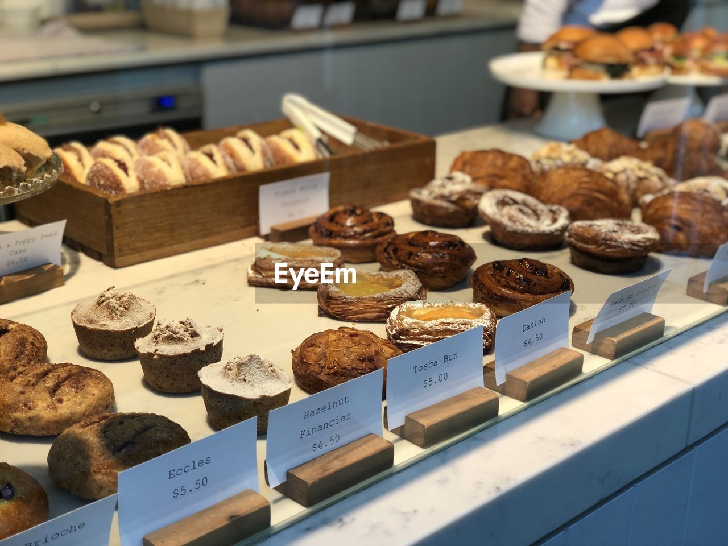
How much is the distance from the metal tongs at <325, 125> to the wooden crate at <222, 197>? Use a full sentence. The segment joining the metal tongs at <325, 125> and the wooden crate at <222, 197> has a length of 25.4 centimeters.
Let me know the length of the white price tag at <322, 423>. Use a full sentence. The span of the white price tag at <322, 423> along its longest direction is 9.9 centimeters.
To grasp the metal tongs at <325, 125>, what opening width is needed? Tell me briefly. Edge to edge, the metal tongs at <325, 125> span 4.5 centimeters.
